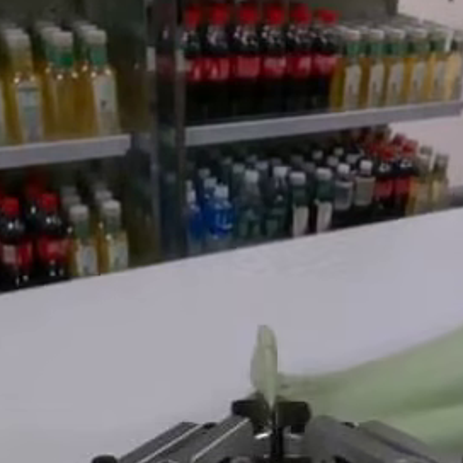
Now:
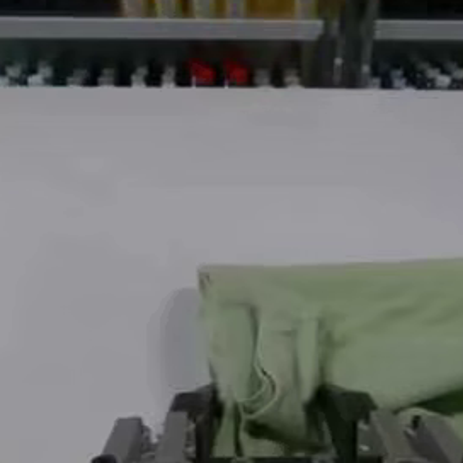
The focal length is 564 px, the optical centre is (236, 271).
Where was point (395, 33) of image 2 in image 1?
[200, 138]
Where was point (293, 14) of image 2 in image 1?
[97, 132]
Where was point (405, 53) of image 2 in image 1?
[207, 150]
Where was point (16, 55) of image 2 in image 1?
out of view
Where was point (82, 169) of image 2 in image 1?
out of view
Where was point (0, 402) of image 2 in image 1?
out of view
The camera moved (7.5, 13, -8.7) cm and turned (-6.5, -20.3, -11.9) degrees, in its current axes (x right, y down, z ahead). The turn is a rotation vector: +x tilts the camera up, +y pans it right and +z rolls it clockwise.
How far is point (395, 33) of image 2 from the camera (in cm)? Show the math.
Match in image 1: (200, 138)
Lens distortion: small
Without the rotation = (200, 138) rotated by (6.5, 20.3, 11.9) degrees = (445, 76)
Shift in x = 445 - 395 = 50 px
Pixels from centre = 445 - 236 = 209 px
Depth = (focal length * move right - pixels from centre * move ahead) / shift = (564 * 7.5 - 209 * (-8.7)) / 50 = (4230 - (-1818.3)) / 50 = 6048.3 / 50 = 121.0 cm
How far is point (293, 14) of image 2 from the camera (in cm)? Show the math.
Match in image 1: (97, 132)
Lens distortion: small
Without the rotation = (97, 132) rotated by (6.5, 20.3, 11.9) degrees = (336, 59)
Shift in y = 59 - 14 = 45 px
Pixels from centre = 59 - 271 = -212 px
Depth = (focal length * move down - pixels from centre * move ahead) / shift = (564 * 13 - (-212) * (-8.7)) / 45 = (7332 - 1844.4) / 45 = 5487.6 / 45 = 121.9 cm
